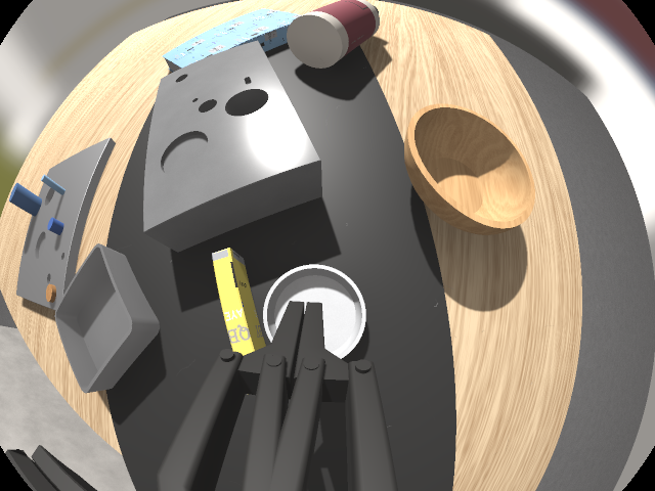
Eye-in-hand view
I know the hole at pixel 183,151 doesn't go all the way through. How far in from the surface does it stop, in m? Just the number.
0.004
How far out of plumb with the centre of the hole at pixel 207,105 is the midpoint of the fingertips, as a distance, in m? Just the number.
0.163
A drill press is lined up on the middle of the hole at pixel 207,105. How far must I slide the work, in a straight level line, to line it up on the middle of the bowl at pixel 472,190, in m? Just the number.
0.197
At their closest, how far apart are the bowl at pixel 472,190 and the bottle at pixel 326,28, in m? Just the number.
0.117
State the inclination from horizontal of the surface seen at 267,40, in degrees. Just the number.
90
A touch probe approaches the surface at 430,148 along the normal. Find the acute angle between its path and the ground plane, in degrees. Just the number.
50
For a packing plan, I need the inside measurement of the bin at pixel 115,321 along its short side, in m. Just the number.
0.075
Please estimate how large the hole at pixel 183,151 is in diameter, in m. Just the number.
0.038
